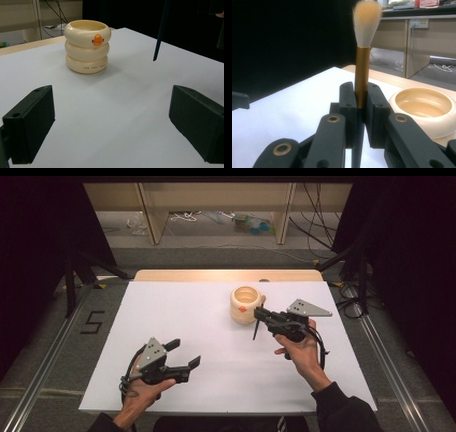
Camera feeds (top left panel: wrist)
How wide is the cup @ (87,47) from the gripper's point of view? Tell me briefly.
My estimate is 9.8 centimeters.

